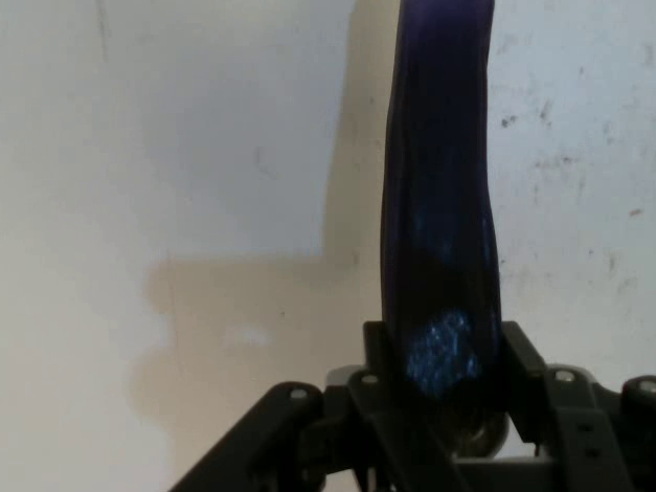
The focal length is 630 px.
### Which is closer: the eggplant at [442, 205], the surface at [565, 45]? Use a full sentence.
Of the eggplant at [442, 205] and the surface at [565, 45], the one in front from the camera's view is the eggplant at [442, 205].

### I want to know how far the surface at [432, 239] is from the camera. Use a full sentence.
Looking through the camera, the surface at [432, 239] is about 166 millimeters away.

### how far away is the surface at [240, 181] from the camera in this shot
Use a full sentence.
The surface at [240, 181] has a depth from the camera of 293 millimeters.

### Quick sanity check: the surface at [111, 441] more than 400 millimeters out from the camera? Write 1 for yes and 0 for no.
0

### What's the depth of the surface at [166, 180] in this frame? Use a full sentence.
From the lens, the surface at [166, 180] is about 295 millimeters away.

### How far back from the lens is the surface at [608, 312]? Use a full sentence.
The estimated depth of the surface at [608, 312] from the camera is 287 millimeters.

